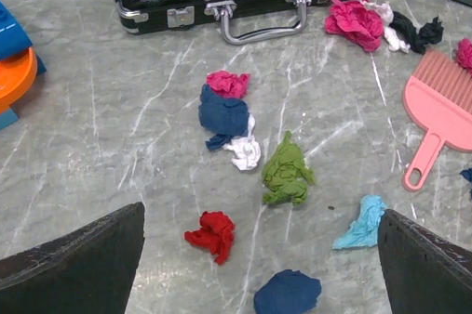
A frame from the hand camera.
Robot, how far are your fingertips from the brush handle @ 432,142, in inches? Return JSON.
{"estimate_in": 14.1}
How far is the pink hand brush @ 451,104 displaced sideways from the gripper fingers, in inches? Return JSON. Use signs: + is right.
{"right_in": 8.3}
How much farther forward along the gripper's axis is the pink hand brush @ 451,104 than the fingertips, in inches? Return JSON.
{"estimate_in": 11.0}
